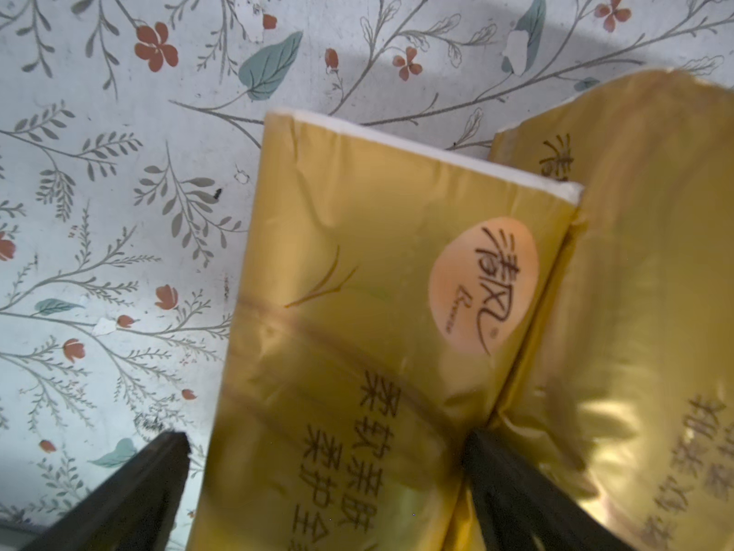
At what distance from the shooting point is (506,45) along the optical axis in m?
0.140

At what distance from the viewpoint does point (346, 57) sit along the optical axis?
13.5cm

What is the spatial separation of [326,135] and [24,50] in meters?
0.159

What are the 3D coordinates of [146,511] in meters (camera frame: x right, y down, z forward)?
(-0.055, 0.055, 0.072)

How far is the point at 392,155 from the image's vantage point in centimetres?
7.8

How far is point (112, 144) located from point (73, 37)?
0.143ft

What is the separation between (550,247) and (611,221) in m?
0.014

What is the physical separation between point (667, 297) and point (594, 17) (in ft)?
0.413

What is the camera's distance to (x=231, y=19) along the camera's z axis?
12.7 centimetres

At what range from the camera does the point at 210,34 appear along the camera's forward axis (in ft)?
0.415

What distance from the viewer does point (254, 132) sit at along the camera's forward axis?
0.135m

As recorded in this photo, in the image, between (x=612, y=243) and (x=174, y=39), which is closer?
(x=612, y=243)

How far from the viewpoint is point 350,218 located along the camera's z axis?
0.258ft

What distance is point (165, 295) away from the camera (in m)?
0.144

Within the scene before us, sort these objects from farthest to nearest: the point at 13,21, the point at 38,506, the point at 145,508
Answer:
the point at 38,506 > the point at 13,21 > the point at 145,508

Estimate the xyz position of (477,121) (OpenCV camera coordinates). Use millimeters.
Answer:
(49, -65, 145)

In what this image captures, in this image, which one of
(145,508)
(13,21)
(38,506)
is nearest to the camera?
(145,508)

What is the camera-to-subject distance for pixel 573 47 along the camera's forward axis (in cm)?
14.3

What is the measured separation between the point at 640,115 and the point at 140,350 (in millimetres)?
206

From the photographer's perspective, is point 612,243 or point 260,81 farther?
point 260,81

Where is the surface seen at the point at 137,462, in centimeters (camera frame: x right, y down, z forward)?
(-5.8, 4.4, 7.2)

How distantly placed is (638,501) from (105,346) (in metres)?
0.212

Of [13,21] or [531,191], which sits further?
[13,21]
